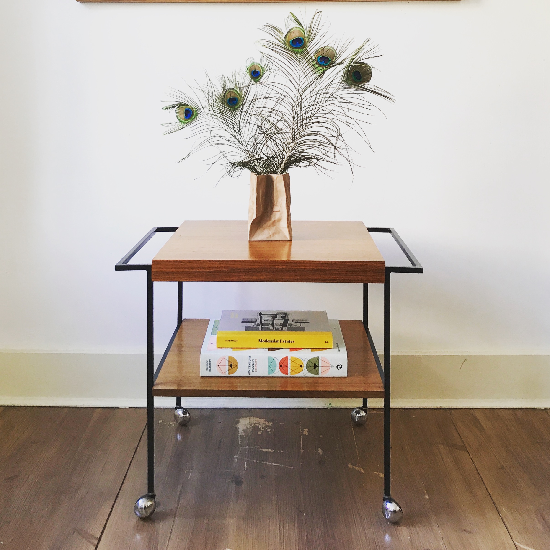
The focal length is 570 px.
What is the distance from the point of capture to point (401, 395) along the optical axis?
1.97 meters

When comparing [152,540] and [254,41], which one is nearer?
[152,540]

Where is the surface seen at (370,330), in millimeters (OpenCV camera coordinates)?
(326, 190, 1951)

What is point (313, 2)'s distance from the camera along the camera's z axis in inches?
68.9

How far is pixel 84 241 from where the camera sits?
191 centimetres

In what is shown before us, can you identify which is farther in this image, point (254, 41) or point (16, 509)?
point (254, 41)

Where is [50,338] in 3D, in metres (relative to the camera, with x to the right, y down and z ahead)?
(-0.78, 0.22, 1.97)

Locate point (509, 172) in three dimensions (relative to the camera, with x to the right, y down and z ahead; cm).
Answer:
(76, -33, 184)

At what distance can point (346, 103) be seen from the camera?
1761mm

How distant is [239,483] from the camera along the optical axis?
1.53m

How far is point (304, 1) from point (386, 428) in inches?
50.7

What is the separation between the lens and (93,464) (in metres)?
1.61

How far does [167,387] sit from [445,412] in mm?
1034

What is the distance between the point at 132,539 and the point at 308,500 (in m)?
0.44

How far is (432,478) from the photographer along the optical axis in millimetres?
1547

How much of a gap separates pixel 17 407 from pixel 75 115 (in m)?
1.01

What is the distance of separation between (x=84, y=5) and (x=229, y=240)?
94 cm

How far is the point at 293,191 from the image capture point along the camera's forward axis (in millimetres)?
1861

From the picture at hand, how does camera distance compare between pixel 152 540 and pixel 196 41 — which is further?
pixel 196 41

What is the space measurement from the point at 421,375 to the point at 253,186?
3.13 ft

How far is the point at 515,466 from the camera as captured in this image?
1597 mm
